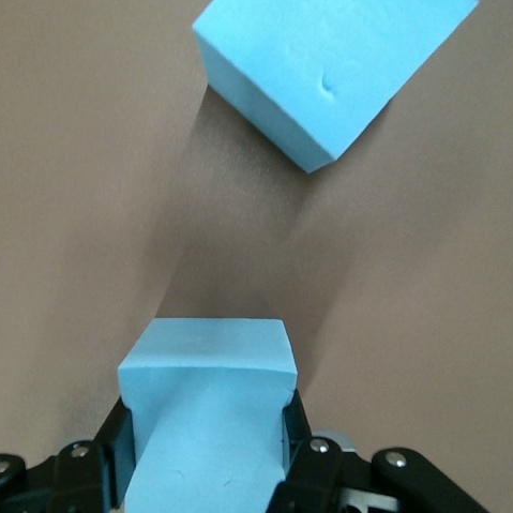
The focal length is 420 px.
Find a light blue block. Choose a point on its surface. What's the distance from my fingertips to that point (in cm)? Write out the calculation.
Where the fingertips would meet: at (209, 408), depth ≈ 16.4 cm
Light blue block: at (209, 383), depth ≈ 13.7 cm
Forward = object depth - fingertip depth = 13.7 - 16.4 = -2.7 cm
Right of the fingertips ≈ 0.2 cm
Down from the fingertips ≈ -1.8 cm
Total distance = sqrt(forward^2 + right^2 + down^2) = sqrt((-2.7)^2 + 0.2^2 + (-1.8)^2) = 3.3 cm
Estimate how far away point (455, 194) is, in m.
0.186
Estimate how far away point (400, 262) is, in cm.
18.9
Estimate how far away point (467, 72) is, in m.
0.179
